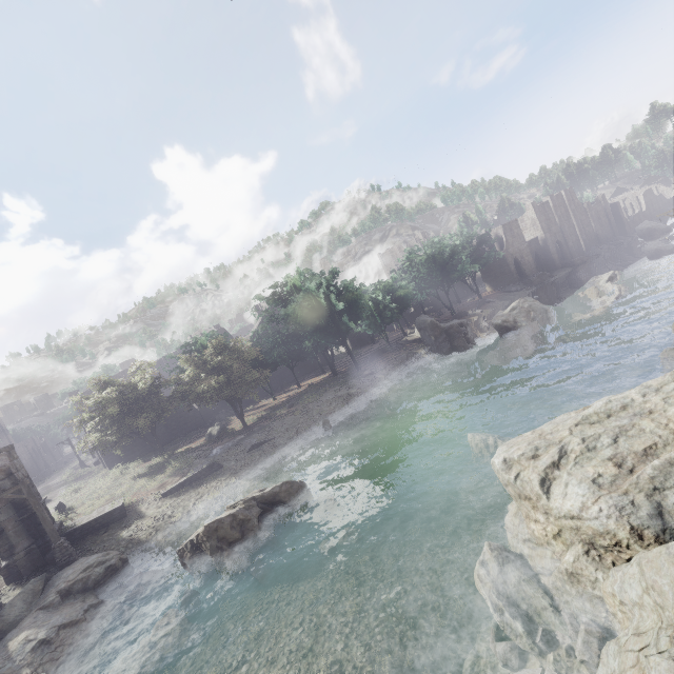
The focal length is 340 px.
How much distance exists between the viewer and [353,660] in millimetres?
8586

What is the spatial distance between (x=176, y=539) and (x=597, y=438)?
19462 millimetres

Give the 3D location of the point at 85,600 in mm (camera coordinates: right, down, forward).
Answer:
(-10353, 10874, 13891)

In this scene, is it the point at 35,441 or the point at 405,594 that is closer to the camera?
the point at 405,594

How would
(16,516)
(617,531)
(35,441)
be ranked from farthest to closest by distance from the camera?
1. (35,441)
2. (16,516)
3. (617,531)

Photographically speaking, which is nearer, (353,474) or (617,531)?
(617,531)

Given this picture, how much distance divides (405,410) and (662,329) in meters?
16.9

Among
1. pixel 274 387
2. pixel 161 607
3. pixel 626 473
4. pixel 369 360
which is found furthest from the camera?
pixel 274 387

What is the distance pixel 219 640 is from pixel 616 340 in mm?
27645

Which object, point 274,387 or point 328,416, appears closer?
point 328,416

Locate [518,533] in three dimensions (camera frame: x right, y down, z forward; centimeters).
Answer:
(502, 543, 932)

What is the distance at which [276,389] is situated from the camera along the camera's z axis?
45750 millimetres

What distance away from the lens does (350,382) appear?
3338cm

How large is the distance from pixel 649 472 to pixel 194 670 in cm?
1364

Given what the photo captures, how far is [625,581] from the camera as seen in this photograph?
6.29 meters

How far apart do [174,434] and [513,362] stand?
116 feet

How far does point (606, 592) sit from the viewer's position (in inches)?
259

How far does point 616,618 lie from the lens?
6.36 meters

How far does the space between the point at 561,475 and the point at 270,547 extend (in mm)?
11989

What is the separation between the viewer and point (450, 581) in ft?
33.4

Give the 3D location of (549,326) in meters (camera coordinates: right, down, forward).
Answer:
(17.96, -0.85, 28.52)

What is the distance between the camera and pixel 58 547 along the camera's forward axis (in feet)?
55.6

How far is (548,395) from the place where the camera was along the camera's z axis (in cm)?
1952
